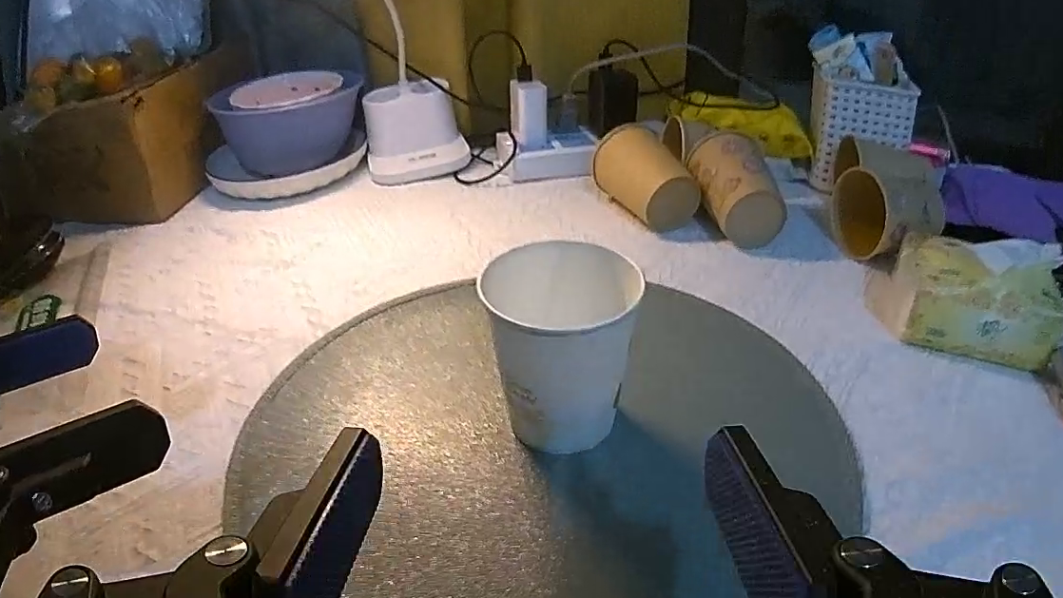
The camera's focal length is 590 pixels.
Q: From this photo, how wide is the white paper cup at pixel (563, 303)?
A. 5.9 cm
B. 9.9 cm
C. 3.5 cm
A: A. 5.9 cm
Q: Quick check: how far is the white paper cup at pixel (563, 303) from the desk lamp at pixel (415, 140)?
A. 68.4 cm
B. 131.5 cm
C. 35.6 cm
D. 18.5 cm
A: C. 35.6 cm
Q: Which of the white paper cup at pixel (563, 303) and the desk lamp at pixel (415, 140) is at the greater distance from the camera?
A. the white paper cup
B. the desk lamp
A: B. the desk lamp
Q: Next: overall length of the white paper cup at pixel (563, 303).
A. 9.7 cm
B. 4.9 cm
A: A. 9.7 cm
